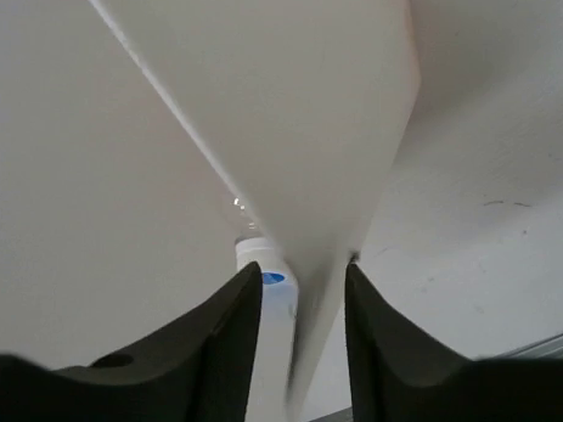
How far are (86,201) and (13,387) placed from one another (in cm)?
25.6

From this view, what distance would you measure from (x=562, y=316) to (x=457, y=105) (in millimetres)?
215

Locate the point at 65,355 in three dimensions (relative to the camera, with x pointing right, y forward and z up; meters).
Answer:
(-0.110, 0.252, -0.074)

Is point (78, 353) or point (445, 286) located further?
point (445, 286)

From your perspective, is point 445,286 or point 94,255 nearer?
point 94,255

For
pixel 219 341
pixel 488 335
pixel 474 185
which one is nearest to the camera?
pixel 219 341

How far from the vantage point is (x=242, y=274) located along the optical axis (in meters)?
0.13

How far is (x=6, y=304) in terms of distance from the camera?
24.8 centimetres

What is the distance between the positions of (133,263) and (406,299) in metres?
0.29

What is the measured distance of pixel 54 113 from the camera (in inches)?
9.95

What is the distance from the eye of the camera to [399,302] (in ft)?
1.55

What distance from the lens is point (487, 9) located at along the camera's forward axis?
310 mm

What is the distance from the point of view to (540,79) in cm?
31.6

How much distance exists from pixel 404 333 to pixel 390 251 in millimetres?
369

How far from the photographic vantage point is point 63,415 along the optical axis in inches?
1.62

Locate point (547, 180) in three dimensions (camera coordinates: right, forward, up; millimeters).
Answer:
(204, 348, 23)

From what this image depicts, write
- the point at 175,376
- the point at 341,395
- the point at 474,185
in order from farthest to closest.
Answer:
the point at 341,395
the point at 474,185
the point at 175,376

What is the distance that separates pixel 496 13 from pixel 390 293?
0.27 m

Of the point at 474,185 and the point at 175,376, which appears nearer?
the point at 175,376

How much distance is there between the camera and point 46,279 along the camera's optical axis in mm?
259

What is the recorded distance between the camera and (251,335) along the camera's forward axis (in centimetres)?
12.0

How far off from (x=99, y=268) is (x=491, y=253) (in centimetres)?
31.2

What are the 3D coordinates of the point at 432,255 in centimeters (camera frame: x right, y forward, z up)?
(14.0, 43.0, -4.2)
